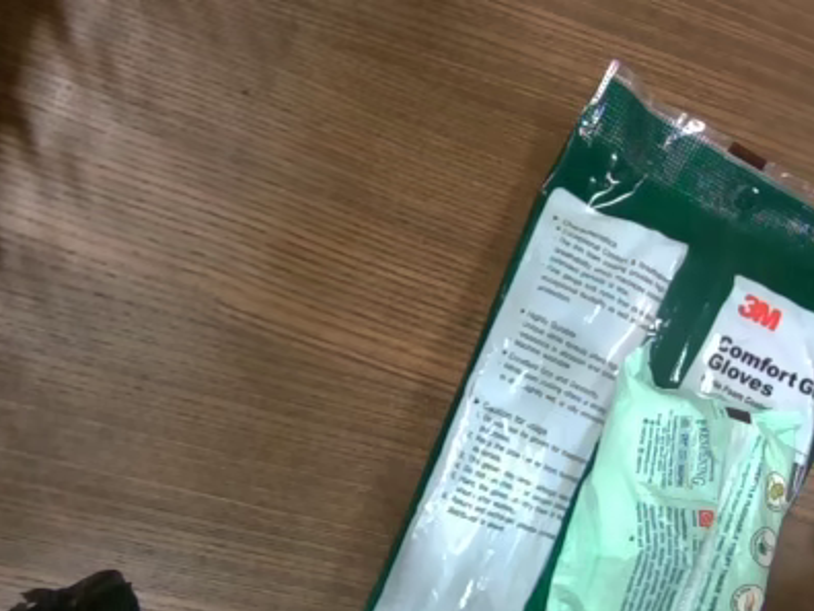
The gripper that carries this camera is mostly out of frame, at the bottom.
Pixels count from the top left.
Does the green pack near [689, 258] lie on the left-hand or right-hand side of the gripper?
Right.
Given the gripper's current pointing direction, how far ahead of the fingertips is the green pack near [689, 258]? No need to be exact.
Roughly 16 cm.
